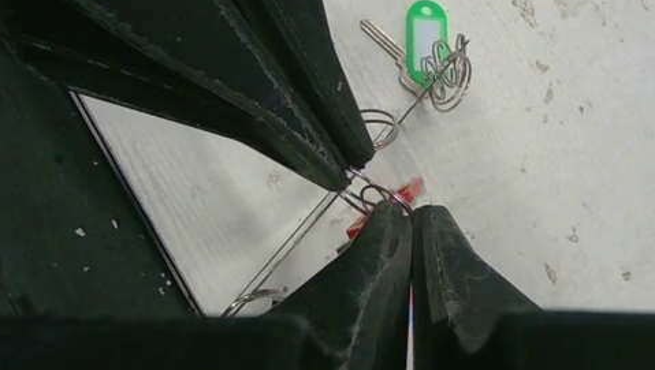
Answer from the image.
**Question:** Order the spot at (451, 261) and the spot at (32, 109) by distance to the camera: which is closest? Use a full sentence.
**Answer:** Of the spot at (451, 261) and the spot at (32, 109), the one in front from the camera's view is the spot at (451, 261).

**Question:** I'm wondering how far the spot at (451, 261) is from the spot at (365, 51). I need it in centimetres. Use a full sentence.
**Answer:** The segment joining the spot at (365, 51) and the spot at (451, 261) has a length of 22.8 cm.

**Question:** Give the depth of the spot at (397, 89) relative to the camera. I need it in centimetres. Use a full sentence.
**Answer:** The z-distance from the camera to the spot at (397, 89) is 30.9 cm.

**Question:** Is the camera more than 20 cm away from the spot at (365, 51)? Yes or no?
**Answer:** yes

